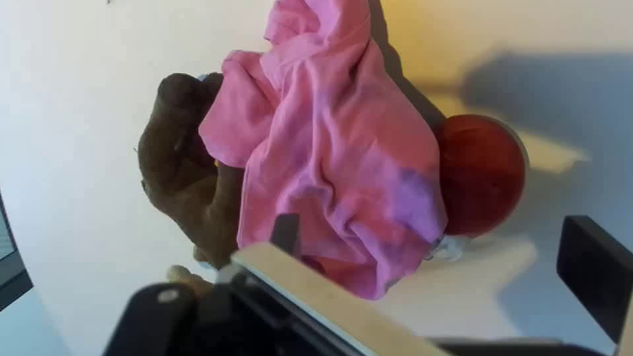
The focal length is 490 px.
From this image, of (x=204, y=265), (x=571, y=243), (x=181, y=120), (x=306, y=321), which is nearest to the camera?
(x=306, y=321)

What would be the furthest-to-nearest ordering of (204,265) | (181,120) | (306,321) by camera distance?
(204,265) → (181,120) → (306,321)

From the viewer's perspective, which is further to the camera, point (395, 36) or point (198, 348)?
point (395, 36)

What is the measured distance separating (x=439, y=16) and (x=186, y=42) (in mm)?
192

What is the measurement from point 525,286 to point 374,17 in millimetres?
234

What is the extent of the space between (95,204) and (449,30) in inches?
14.15

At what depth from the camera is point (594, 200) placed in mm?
331

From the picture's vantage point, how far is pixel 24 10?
1.342ft

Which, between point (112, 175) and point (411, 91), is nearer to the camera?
point (411, 91)

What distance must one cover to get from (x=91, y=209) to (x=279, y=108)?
27.3 centimetres

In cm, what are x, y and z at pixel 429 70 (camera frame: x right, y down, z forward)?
(7.8, -7.4, 32.8)

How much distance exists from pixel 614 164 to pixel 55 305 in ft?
1.84

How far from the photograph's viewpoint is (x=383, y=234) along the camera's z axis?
295 mm

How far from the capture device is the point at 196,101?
34.6 cm

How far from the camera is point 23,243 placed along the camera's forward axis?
0.53 metres

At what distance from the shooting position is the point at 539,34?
298 mm

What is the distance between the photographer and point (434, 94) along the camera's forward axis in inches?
13.15

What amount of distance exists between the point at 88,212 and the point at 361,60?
0.33 meters

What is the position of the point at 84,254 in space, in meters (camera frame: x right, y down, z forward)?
(-0.234, 0.077, 0.507)

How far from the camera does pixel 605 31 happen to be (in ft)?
0.94

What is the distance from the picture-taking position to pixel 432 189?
286 mm

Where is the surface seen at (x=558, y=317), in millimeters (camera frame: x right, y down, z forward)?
(189, 109, 373)
